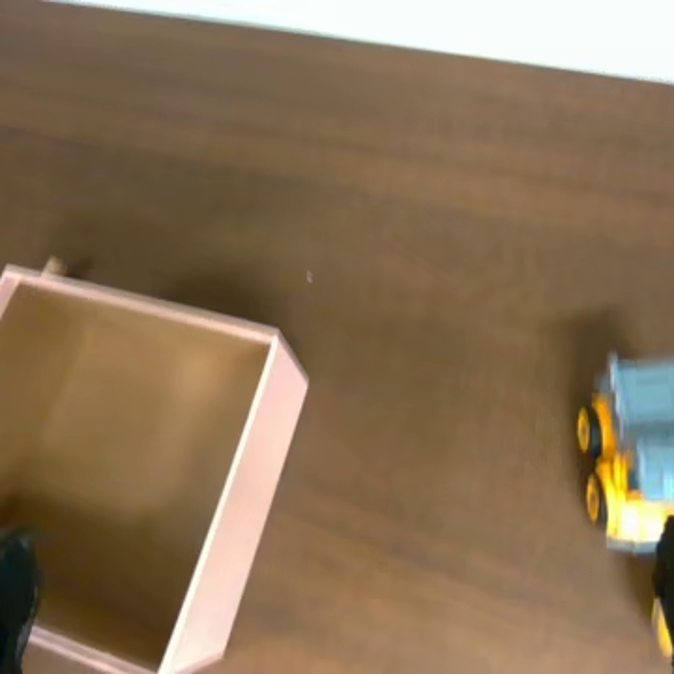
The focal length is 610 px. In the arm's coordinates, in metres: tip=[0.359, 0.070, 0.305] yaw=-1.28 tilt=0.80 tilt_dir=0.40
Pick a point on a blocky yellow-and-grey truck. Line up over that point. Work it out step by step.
Blocky yellow-and-grey truck: at (658, 450)
Going straight down, the gripper lands at: (391, 566)
Offset right in the picture ≈ 0.143 m
Offset up in the picture ≈ 0.057 m
Picture right, in the arm's axes = (cos(yaw), sin(yaw)) = (cos(-1.28), sin(-1.28)) = (0.287, -0.958)
Picture up, in the arm's axes = (-sin(yaw), cos(yaw)) = (0.958, 0.287)
Move = offset right × picture right + offset up × picture up = 0.143 × (0.287, -0.958) + 0.057 × (0.958, 0.287) = (0.096, -0.121) m
Goal = tip + move = (0.359, 0.070) + (0.096, -0.121) = (0.455, -0.051) m
Distance to move = √(0.096² + (-0.121)²) = 0.154 m
Lined up before moving (within 0.02 m)? 0.154 ≥ 0.02, so no
